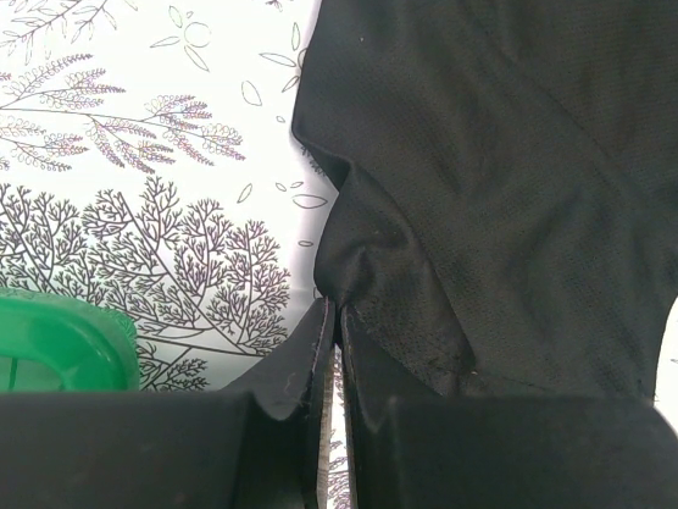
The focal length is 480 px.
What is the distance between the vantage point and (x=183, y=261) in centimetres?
15.5

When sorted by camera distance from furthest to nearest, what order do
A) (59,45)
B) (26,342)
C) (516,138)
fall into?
(516,138) → (59,45) → (26,342)

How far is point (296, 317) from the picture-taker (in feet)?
0.529

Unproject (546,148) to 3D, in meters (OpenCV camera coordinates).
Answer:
(0.075, -0.038, 0.173)

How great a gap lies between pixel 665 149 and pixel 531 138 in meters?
0.055

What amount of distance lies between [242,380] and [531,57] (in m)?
0.152

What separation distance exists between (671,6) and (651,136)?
4.6cm

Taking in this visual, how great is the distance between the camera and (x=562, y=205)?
17.4 cm

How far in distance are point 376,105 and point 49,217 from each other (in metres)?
0.111

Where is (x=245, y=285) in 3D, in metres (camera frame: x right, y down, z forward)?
(-0.031, 0.010, 0.158)

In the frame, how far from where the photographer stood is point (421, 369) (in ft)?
0.547

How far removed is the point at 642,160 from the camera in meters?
0.178

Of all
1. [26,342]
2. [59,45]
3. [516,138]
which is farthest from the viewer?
[516,138]

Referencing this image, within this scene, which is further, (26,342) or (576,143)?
(576,143)

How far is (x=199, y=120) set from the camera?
0.152m

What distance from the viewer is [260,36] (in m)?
0.151

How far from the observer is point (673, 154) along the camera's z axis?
0.179m

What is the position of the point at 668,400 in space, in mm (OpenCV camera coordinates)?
(126, 56, 181)

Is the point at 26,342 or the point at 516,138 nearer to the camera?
the point at 26,342

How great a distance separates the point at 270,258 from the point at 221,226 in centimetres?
1.9

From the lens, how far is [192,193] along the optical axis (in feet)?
0.504

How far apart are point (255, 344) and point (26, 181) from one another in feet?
0.290
